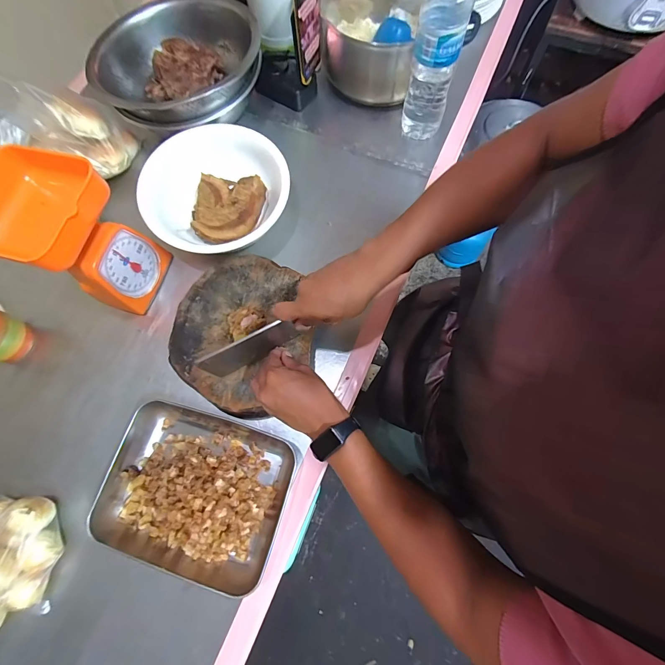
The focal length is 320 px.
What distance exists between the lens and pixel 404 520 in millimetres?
324

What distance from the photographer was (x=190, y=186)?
0.59m

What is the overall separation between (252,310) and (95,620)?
48.1 cm

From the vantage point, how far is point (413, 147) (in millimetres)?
637

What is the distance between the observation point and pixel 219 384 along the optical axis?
18.96 inches

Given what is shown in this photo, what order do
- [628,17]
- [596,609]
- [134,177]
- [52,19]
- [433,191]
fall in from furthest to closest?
[52,19] → [628,17] → [134,177] → [433,191] → [596,609]

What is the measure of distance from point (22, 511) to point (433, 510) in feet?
1.74

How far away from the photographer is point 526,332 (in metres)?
0.25

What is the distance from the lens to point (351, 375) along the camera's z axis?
1.712ft

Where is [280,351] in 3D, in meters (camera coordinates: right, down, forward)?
(-0.075, 0.027, 0.465)

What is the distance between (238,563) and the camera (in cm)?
44.1

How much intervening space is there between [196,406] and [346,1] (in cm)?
88.0

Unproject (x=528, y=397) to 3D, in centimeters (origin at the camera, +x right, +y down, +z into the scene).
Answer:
(13.9, 4.7, 22.9)

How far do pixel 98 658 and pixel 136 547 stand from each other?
0.483 feet

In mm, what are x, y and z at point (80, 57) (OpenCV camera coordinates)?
(-1127, -1231, 1443)

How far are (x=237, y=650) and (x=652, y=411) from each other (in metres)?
0.55

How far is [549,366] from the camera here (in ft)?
0.74

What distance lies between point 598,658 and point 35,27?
2.24 meters

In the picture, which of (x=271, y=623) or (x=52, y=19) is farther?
(x=52, y=19)

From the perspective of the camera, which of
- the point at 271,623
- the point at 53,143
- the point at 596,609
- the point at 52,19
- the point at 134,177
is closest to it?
the point at 596,609

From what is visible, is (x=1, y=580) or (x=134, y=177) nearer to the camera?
(x=1, y=580)

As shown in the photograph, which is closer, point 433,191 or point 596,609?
point 596,609

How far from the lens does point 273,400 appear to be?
380 mm
